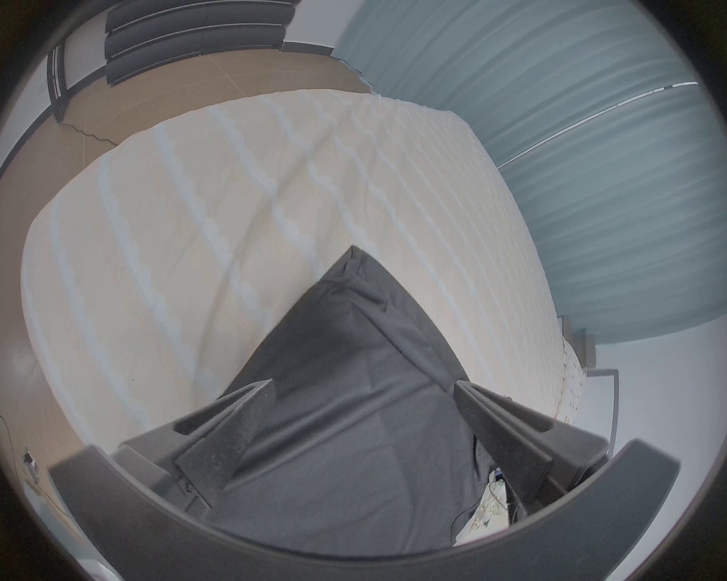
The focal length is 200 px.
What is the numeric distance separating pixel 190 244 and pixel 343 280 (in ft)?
0.508

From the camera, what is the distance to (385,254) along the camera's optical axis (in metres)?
0.256

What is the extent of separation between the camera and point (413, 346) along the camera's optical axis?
0.238 m

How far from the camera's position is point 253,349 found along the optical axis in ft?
0.506

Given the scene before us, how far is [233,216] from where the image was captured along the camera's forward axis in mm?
165

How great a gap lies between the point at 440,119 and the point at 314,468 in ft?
3.082

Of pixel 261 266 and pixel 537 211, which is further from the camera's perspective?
pixel 537 211

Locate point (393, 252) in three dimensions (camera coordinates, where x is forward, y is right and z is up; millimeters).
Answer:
(264, 42, 51)

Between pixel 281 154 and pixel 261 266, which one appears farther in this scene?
pixel 281 154

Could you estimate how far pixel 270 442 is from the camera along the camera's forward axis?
13.5 cm

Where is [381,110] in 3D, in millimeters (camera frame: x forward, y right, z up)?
(340, 43, 399)

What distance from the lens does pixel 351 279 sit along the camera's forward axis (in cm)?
21.1

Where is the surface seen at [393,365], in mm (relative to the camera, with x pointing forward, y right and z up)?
(219, 36, -87)

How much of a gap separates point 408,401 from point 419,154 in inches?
18.53

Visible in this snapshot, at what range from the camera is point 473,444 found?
0.919ft

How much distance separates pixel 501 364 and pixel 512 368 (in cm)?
8.5

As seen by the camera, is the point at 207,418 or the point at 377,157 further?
the point at 377,157

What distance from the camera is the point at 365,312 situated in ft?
0.695

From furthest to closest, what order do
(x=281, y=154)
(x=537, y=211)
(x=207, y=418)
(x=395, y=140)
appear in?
(x=537, y=211) > (x=395, y=140) > (x=281, y=154) > (x=207, y=418)

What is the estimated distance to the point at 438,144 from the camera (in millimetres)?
448

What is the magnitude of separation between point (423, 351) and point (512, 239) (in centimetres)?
63.3

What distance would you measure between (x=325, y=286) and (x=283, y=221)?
0.082 meters

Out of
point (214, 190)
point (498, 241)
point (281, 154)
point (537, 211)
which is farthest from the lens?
point (537, 211)
